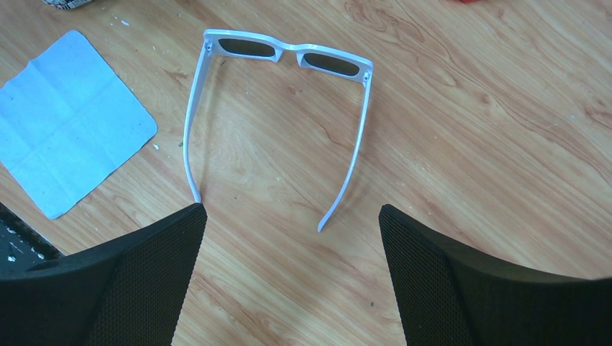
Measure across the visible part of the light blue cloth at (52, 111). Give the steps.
Actual size ≈ 13.4 cm
Edges: (20, 73), (107, 176)
Size in pixels = √((107 - 20)² + (176 - 73)²) = 135 px
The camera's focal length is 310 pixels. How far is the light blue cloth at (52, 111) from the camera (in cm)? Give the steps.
Distance from the camera = focal length × actual size / size in pixels = 310 × 13.4 / 135 = 30.8 cm
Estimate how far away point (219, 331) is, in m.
0.291
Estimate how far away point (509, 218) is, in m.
0.288
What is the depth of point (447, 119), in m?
0.292
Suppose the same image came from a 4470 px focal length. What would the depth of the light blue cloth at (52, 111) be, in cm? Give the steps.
Distance from the camera = focal length × actual size / size in pixels = 4470 × 13.4 / 135 = 443.7 cm
